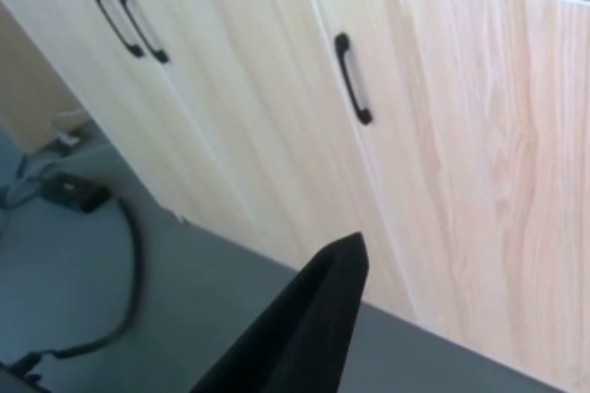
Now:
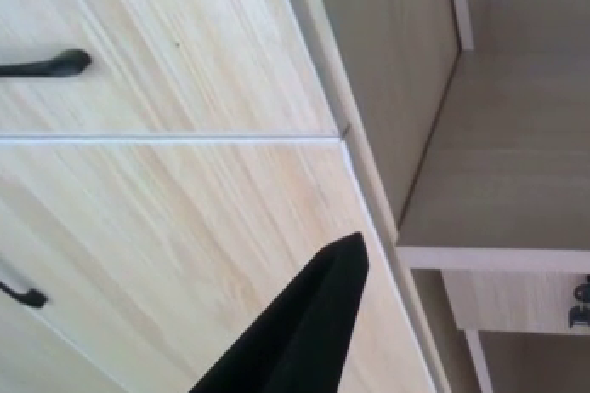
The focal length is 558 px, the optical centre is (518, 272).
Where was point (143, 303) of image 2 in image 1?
[441, 141]
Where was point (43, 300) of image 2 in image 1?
[369, 119]
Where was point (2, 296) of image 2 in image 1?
[346, 109]
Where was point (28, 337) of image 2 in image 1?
[336, 152]
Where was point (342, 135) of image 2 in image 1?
out of view
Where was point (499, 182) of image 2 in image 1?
out of view
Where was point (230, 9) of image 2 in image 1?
out of view
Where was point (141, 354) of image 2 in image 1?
[414, 188]
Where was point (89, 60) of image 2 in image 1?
out of view
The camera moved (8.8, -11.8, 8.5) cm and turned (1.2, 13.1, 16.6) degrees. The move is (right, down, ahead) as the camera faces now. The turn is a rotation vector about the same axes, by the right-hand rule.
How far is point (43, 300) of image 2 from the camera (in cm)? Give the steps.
Match in image 1: (369, 119)
Lens distortion: too large to triangulate
Depth ≈ 53.6 cm
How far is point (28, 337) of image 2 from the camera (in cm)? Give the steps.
Match in image 1: (336, 152)
Lens distortion: too large to triangulate
Depth ≈ 60.6 cm
